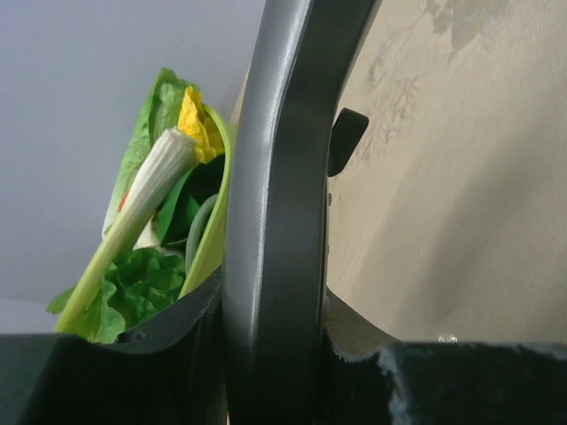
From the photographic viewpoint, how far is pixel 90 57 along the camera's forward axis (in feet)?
1.630

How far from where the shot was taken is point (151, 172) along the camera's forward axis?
0.380 m

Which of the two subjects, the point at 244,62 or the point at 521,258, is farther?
the point at 244,62

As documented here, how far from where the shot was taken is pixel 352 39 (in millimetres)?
69

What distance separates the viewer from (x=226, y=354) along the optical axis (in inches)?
3.02

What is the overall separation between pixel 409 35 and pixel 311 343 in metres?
0.282

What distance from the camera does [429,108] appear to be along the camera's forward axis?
0.243 metres

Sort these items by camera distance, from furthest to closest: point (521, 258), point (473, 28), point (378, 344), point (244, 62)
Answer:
point (244, 62)
point (473, 28)
point (521, 258)
point (378, 344)

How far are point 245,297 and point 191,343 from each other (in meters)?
0.014

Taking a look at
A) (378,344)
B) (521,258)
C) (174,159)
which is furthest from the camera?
(174,159)

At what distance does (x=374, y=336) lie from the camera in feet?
0.252

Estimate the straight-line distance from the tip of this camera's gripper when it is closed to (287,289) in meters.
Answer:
0.078

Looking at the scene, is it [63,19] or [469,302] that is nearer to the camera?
[469,302]

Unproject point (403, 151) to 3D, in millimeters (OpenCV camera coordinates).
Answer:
(84, -47, 254)

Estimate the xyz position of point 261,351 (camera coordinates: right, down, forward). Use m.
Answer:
(-0.006, 0.028, 0.071)

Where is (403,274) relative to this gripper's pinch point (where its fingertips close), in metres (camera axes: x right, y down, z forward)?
(0.084, 0.015, 0.081)

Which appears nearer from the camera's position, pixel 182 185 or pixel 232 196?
pixel 232 196

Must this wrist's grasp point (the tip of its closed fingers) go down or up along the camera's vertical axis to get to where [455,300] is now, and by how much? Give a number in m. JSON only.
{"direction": "down", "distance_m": 0.024}

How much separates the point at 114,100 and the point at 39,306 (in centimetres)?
36.5

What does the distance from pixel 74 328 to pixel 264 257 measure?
43.2cm

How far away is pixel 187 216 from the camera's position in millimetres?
363

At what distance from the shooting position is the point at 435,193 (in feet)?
0.732

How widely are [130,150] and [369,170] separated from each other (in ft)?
1.198

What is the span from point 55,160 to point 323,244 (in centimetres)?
58.4

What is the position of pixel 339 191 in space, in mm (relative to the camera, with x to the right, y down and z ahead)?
(45, -21, 307)

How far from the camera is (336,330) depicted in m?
0.080

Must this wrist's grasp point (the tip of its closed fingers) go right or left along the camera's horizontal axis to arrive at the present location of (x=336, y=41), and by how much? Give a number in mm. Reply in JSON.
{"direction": "right", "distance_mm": 18}
